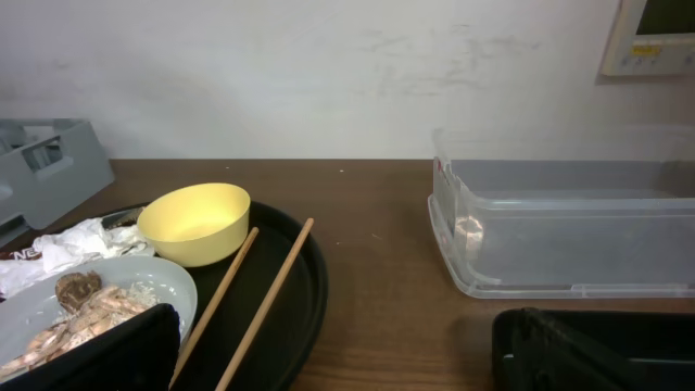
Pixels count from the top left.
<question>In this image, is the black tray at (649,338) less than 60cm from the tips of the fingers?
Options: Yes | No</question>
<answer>Yes</answer>
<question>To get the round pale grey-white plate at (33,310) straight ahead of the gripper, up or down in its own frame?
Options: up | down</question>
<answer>down</answer>
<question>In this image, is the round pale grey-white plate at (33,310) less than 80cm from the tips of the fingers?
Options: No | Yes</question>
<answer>Yes</answer>
